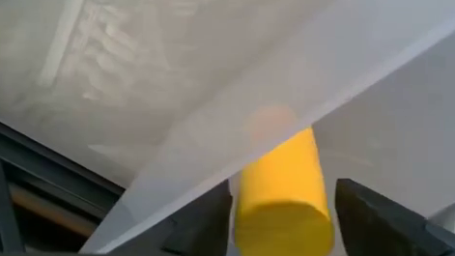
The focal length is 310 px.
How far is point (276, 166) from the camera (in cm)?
8.9
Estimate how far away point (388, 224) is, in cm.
7.0
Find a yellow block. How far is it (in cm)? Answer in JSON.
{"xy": [284, 226], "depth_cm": 8.2}
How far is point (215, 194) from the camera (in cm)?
8.8
